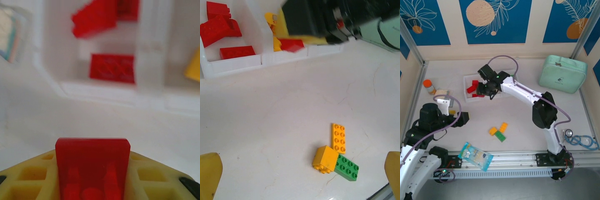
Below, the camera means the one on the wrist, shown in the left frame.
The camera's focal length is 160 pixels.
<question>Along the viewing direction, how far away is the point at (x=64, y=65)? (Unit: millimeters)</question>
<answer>207 mm.</answer>
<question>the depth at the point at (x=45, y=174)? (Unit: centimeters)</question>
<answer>6.5 cm.</answer>
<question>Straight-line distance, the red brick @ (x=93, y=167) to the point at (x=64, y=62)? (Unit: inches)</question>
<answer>6.4 in.</answer>
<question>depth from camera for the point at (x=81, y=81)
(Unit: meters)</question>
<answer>0.200 m.</answer>
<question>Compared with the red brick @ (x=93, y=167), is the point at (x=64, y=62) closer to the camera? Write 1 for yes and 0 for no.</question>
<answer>0</answer>
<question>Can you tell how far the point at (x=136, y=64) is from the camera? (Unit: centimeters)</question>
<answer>13.4 cm.</answer>
